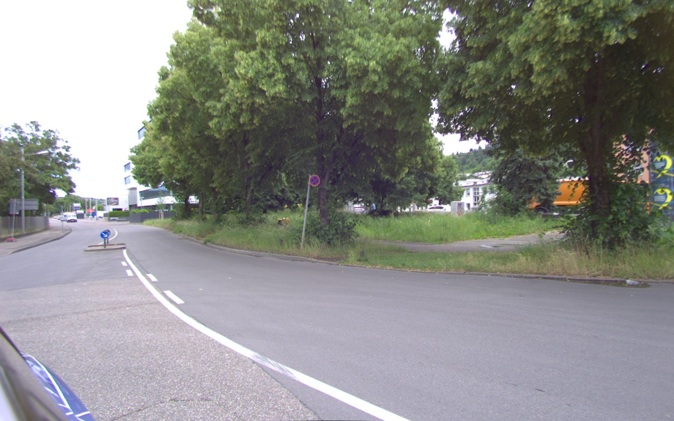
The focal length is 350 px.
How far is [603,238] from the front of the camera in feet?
29.4

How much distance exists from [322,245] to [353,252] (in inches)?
49.7

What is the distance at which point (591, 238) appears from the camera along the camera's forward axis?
951cm

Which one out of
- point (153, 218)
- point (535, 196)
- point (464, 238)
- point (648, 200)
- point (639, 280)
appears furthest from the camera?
point (153, 218)

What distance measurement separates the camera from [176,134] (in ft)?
59.0

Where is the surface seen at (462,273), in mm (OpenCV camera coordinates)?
(3353, 1595, 9010)

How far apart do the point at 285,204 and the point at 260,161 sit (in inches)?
1054

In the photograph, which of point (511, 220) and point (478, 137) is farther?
point (511, 220)

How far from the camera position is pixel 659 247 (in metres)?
8.58

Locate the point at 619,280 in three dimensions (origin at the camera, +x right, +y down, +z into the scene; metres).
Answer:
(6.31, 1.51, 7.67)

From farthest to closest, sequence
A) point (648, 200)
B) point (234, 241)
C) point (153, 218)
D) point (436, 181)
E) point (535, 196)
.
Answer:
point (153, 218) → point (436, 181) → point (535, 196) → point (234, 241) → point (648, 200)

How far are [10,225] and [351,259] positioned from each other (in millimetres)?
35114

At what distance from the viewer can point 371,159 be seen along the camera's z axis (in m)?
15.0

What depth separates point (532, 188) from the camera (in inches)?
932

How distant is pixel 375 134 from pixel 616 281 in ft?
25.3

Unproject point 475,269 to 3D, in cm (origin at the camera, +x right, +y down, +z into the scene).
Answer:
(373, 152, 909)

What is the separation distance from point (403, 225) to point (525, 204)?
9434 mm

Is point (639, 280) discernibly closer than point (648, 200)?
Yes

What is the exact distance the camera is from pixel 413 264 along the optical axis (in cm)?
1029

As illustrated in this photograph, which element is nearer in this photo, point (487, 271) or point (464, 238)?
point (487, 271)

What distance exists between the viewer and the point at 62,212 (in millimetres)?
42002

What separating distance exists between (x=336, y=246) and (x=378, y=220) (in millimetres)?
12368

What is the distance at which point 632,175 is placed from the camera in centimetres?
927
